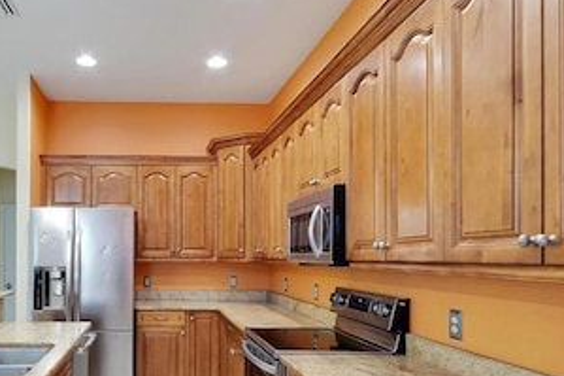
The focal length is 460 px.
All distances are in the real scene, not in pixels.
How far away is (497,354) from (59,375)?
6.14 feet

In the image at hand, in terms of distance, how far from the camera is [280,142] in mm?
3859

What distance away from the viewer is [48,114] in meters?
4.46

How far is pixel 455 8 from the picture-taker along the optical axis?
184 centimetres

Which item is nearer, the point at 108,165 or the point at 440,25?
the point at 440,25

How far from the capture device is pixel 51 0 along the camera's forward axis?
9.14ft

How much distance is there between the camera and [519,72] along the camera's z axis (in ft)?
5.04

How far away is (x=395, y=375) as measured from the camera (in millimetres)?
2035

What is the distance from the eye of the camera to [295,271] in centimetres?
426

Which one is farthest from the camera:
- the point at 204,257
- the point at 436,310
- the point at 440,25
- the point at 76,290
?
the point at 204,257

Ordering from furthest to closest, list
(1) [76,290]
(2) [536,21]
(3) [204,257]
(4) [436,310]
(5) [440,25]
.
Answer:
1. (3) [204,257]
2. (1) [76,290]
3. (4) [436,310]
4. (5) [440,25]
5. (2) [536,21]

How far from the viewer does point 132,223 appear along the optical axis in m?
4.04

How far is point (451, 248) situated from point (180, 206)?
3259mm

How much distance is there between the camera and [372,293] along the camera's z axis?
2.82 m

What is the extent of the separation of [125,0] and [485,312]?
258 cm

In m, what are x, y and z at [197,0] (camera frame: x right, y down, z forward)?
(-0.58, -1.16, 3.01)

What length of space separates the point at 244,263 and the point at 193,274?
1.82 feet

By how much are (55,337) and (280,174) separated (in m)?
2.12

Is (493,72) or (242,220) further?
(242,220)

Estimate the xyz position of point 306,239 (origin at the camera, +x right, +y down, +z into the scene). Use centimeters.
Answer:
(11, 33, 296)

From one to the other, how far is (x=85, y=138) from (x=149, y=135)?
681mm

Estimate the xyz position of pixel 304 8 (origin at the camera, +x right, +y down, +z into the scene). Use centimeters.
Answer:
(8, -113, 325)
